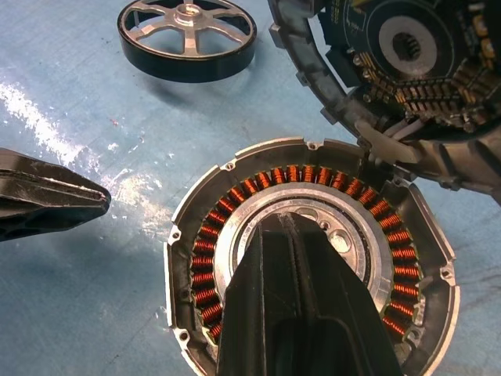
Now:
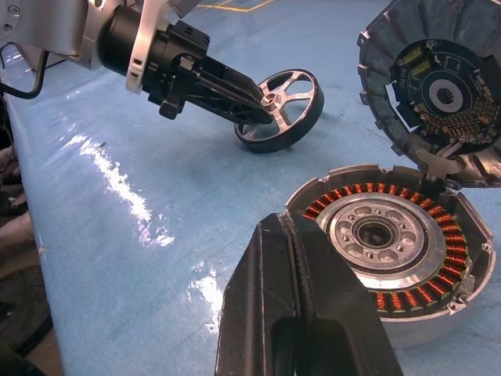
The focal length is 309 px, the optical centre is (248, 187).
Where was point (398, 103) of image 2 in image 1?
[328, 47]
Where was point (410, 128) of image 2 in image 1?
[347, 88]
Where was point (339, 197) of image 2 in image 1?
[251, 193]
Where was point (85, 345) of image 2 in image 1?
out of view
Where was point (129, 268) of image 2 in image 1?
out of view
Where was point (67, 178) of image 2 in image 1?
out of view
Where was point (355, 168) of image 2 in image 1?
[272, 144]
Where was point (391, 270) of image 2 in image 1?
hidden
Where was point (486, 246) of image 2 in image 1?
[445, 271]
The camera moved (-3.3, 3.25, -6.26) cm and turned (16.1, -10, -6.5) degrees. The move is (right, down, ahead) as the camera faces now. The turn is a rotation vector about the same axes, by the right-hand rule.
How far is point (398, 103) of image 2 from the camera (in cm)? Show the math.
In image 1: (328, 47)
Lens distortion: small
With the camera's turn undone = (328, 47) rotated by (-16.1, 10, 6.5) degrees = (391, 149)
Disparity in y = 149 − 103 = 46 px
Pixels from centre = 149 − 187 = -38 px
Depth = (focal length × move down − pixels from centre × move ahead) / disparity = (309 × 3.25 − (-38) × (-6.26)) / 46 = (1004.25 − 237.88) / 46 = 766.37 / 46 = 16.7 cm
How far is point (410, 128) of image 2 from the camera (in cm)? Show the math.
In image 1: (347, 88)
Lens distortion: small
With the camera's turn undone = (347, 88) rotated by (-16.1, 10, 6.5) degrees = (411, 189)
Disparity in y = 189 − 128 = 61 px
Pixels from centre = 189 − 187 = 2 px
Depth = (focal length × move down − pixels from centre × move ahead) / disparity = (309 × 3.25 − 2 × (-6.26)) / 61 = (1004.25 − (-12.52)) / 61 = 1016.77 / 61 = 16.7 cm
